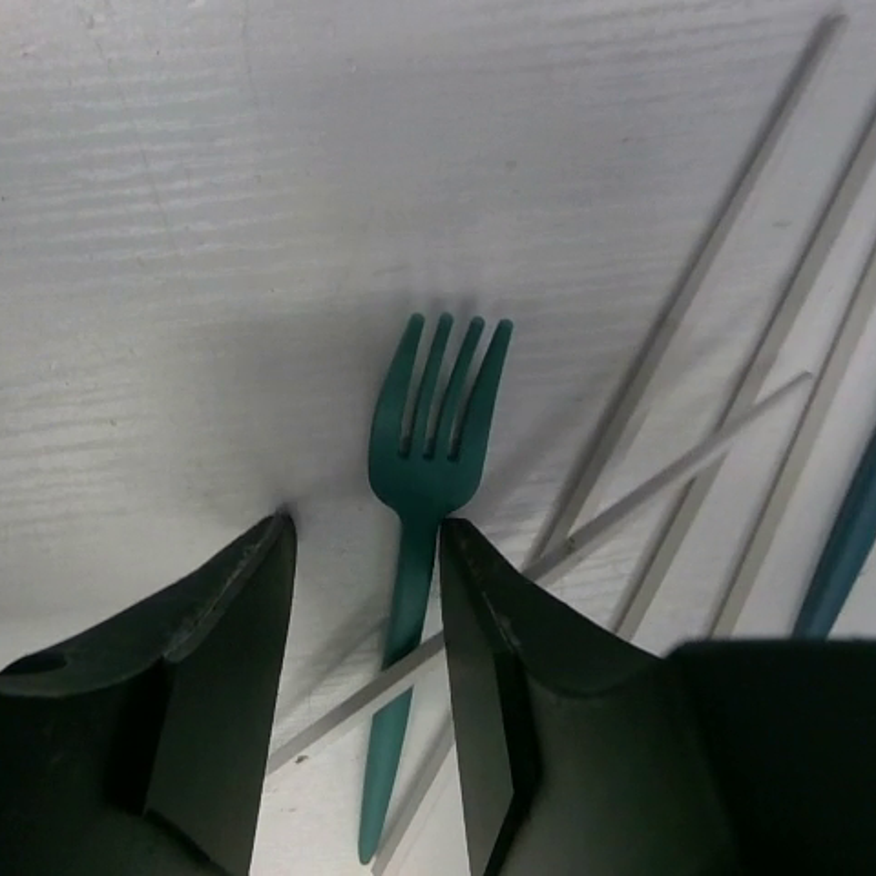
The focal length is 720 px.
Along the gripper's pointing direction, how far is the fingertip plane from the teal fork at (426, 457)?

0.007 m

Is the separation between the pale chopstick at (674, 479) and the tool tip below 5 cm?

No

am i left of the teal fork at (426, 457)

Yes

